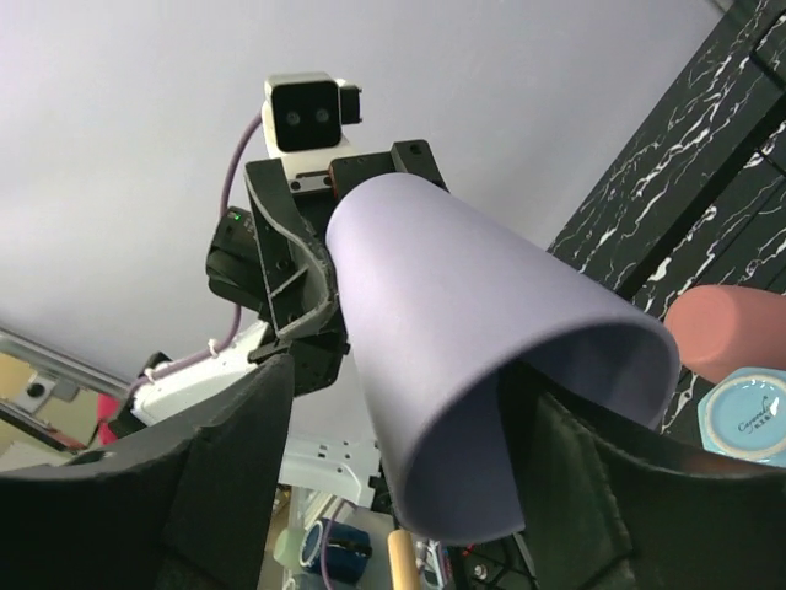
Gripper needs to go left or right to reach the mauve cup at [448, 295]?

Right.

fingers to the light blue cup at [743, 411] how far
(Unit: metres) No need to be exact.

0.22 m.

